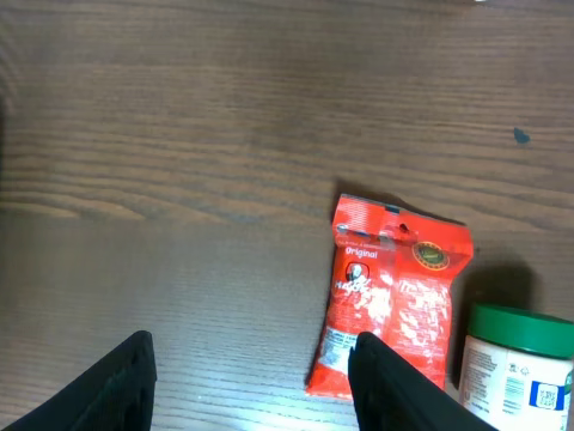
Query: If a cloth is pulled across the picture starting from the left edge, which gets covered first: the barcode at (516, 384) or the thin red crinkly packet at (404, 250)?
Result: the thin red crinkly packet
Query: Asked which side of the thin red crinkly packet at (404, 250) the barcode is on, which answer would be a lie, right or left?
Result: left
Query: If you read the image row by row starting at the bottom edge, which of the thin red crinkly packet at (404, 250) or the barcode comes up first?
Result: the barcode
